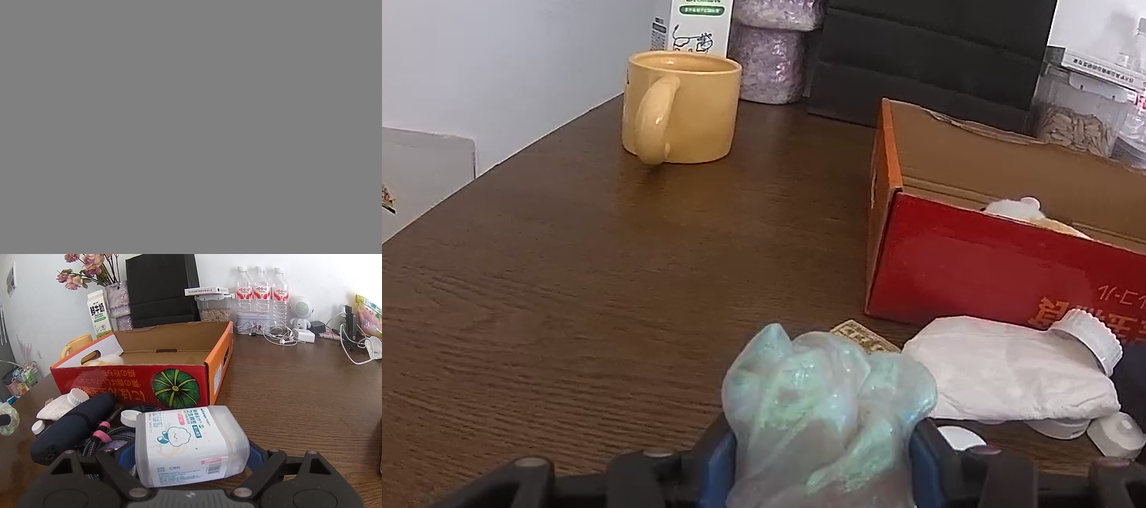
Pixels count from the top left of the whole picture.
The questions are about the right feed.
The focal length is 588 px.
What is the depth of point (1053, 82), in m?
0.628
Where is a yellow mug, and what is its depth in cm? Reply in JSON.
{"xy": [683, 113], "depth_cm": 43.2}
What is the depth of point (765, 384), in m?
0.132
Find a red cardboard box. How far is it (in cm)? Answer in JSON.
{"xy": [1063, 277], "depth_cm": 28.3}
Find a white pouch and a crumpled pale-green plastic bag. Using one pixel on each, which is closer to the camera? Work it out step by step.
White pouch: pixel (1009, 371), depth ≈ 25.4 cm
Crumpled pale-green plastic bag: pixel (828, 422), depth ≈ 12.4 cm
Compare the depths: 12.4 < 25.4
Closer to the camera: crumpled pale-green plastic bag
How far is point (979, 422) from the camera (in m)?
0.251
